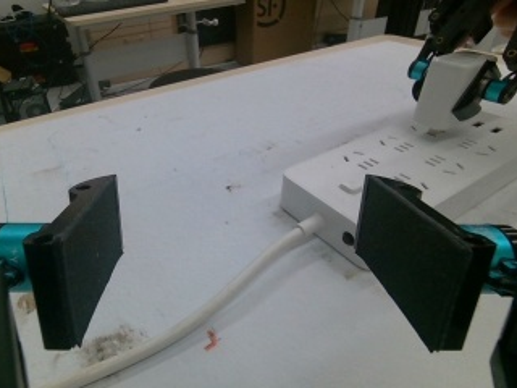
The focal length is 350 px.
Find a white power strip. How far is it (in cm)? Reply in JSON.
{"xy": [459, 164], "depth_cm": 25.1}
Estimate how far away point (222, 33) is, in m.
2.73
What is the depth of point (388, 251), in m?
0.10
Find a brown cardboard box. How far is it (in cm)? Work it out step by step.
Position in the image: (273, 20)
Opposite edges: (238, 32), (312, 32)
Apparent size = 312 - 238 = 74 px
Actual size ≈ 58.3 cm
Depth = focal length × actual size / apparent size = 350 × 58.3 / 74 = 275.7 cm
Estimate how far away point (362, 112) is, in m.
0.40
